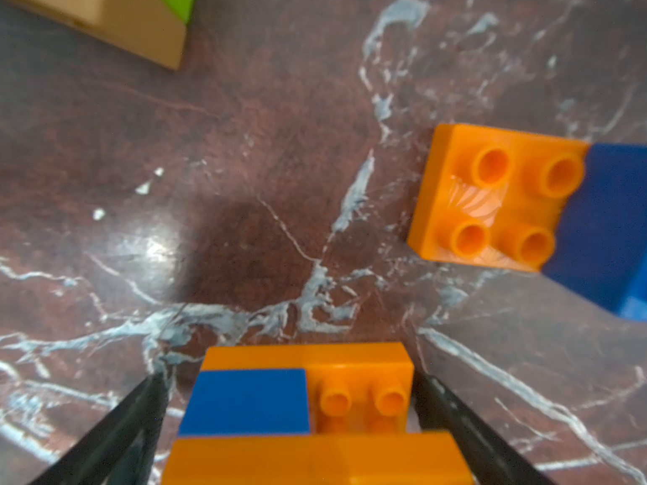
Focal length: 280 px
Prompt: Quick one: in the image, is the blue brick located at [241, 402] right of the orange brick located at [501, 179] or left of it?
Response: Left.

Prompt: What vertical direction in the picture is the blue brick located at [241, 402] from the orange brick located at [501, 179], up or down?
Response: Down.

